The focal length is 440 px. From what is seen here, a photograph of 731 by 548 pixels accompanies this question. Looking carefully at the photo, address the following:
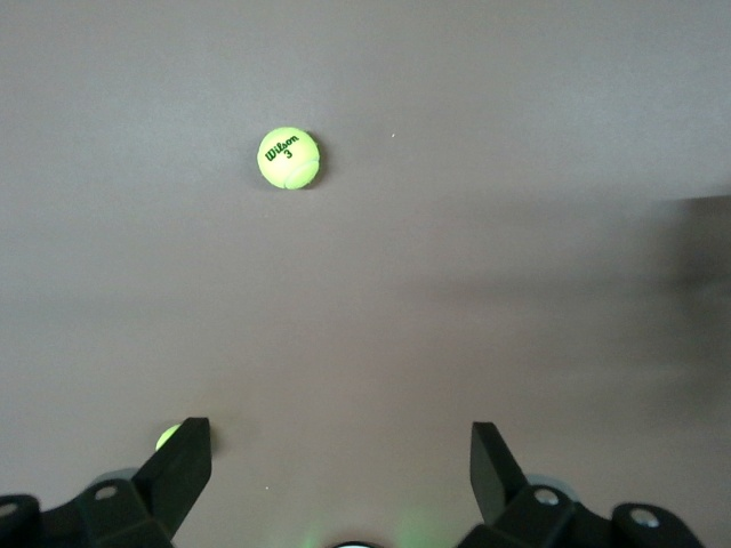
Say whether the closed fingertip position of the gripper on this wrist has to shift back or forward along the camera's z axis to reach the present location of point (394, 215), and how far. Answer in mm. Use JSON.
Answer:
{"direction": "forward", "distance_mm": 382}

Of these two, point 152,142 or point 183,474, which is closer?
point 183,474

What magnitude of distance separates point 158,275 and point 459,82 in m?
0.44

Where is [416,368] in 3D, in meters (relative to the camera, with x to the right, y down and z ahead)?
(0.063, 0.120, 0.595)

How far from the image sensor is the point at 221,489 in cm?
65.3

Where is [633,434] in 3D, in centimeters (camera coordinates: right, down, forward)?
(36.7, 21.6, 60.9)

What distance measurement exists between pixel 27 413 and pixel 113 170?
1.252ft

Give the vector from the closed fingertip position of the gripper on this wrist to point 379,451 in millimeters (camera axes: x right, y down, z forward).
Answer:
(26, 183, 463)

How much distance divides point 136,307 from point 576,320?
579 millimetres

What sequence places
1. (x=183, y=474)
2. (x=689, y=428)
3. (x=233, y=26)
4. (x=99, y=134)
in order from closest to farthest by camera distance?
(x=183, y=474) → (x=233, y=26) → (x=99, y=134) → (x=689, y=428)

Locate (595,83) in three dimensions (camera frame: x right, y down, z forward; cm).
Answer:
(26.0, -22.4, 50.3)

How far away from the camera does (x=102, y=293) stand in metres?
0.58

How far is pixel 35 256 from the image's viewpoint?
0.57 meters

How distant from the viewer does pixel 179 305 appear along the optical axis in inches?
22.98

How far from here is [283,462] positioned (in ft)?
2.09

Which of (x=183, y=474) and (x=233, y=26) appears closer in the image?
(x=183, y=474)

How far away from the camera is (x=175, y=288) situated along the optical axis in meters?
0.58

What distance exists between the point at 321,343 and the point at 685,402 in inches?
19.68

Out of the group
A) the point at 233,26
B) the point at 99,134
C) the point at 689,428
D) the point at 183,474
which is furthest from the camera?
the point at 689,428

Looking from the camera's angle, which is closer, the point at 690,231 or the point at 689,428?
the point at 690,231

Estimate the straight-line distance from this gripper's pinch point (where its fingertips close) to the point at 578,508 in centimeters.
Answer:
8.5

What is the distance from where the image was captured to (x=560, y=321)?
0.57 meters

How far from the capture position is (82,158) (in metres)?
0.54

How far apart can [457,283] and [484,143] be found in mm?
174

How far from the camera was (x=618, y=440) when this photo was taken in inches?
24.08

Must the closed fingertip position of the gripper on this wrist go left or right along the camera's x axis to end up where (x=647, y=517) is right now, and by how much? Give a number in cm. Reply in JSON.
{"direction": "right", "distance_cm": 7.0}

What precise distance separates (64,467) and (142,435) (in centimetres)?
13.7
